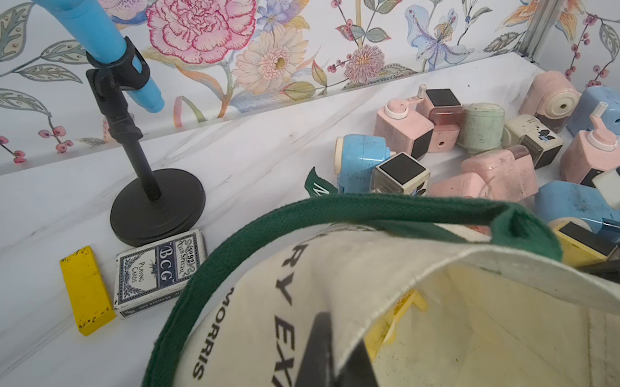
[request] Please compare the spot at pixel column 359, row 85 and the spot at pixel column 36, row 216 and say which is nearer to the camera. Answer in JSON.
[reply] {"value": "spot at pixel column 36, row 216"}
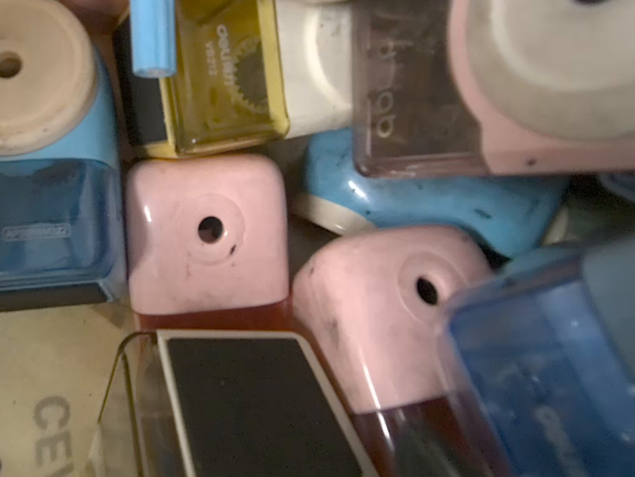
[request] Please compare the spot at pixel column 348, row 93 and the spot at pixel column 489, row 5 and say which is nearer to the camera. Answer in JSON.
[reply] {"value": "spot at pixel column 489, row 5"}
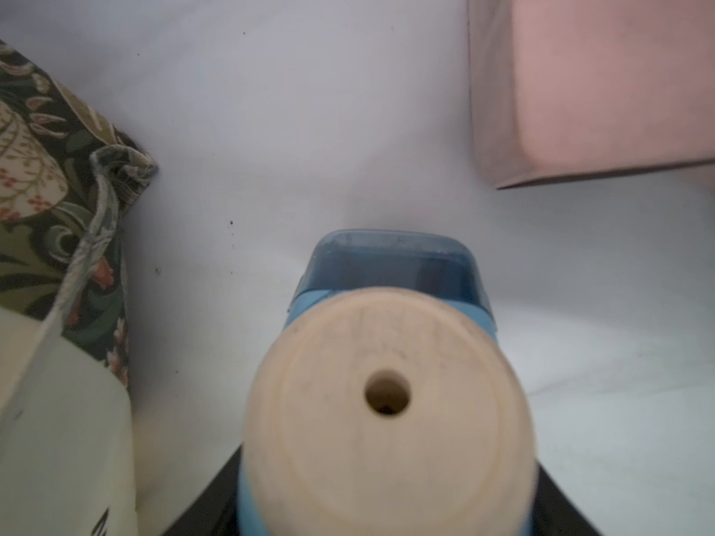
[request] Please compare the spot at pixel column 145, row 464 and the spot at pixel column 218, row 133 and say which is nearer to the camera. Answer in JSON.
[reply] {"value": "spot at pixel column 218, row 133"}
